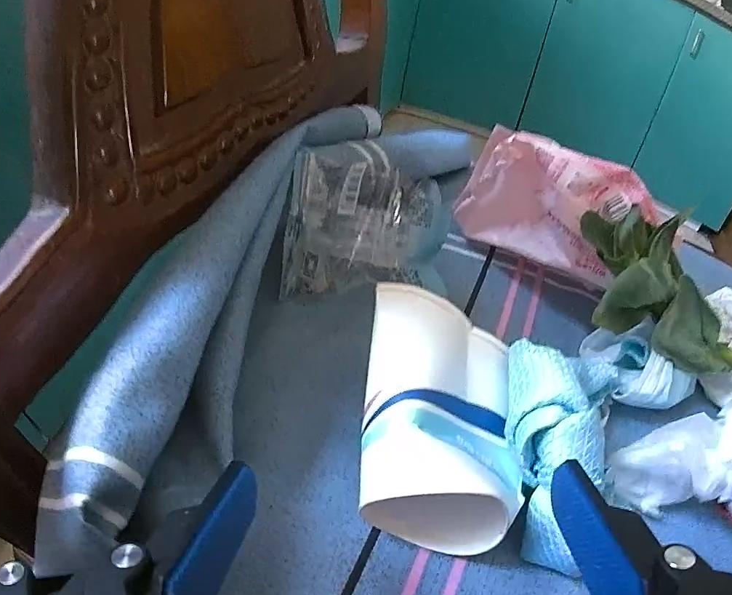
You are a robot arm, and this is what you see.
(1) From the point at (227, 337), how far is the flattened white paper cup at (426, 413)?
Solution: Roughly 7.7 cm in a straight line.
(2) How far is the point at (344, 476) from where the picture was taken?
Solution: Somewhere near 16.4 cm.
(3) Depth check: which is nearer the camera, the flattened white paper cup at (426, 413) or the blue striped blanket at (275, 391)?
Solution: the flattened white paper cup
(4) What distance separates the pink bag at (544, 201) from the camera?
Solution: 23.2 cm or so.
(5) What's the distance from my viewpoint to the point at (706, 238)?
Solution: I'd estimate 129.1 cm.
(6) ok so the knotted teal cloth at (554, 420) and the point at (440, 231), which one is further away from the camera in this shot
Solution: The point at (440, 231), it's more distant.
